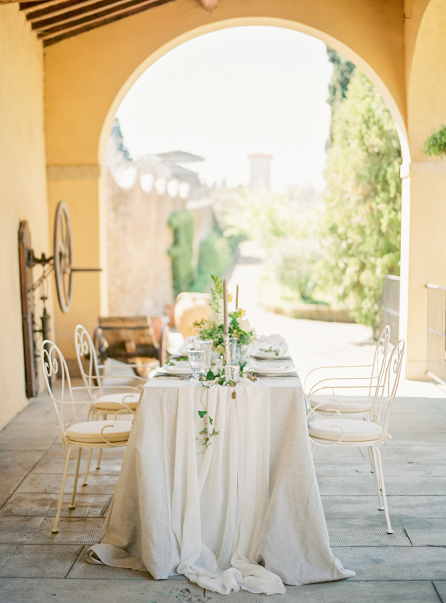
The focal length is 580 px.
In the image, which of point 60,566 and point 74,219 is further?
point 74,219

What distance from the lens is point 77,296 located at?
6.65m

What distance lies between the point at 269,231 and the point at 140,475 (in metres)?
14.8

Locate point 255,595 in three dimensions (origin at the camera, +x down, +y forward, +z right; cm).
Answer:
(118, 232, 13)

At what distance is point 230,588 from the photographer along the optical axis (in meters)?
2.33

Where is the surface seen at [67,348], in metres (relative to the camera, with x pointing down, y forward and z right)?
(0.55, 6.70, -1.80)

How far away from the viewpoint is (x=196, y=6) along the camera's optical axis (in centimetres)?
628

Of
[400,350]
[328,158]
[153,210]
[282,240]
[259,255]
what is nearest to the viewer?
[400,350]

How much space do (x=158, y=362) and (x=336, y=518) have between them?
3.60 m

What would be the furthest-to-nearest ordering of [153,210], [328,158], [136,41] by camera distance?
[153,210] > [328,158] > [136,41]

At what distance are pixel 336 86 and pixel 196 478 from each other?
10.5 m

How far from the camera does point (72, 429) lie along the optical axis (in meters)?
3.05

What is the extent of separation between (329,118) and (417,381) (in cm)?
753

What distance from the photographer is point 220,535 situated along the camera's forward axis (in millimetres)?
2596

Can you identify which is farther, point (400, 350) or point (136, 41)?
point (136, 41)

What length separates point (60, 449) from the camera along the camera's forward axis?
421 cm

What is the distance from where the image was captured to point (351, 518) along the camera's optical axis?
3.02m

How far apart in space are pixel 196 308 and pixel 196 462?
606 centimetres

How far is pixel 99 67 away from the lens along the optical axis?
642 cm

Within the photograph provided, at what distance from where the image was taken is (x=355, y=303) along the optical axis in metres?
9.14

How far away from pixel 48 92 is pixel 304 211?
13218mm

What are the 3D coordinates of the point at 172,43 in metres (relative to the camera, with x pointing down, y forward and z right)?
(-2.85, 6.40, -0.56)
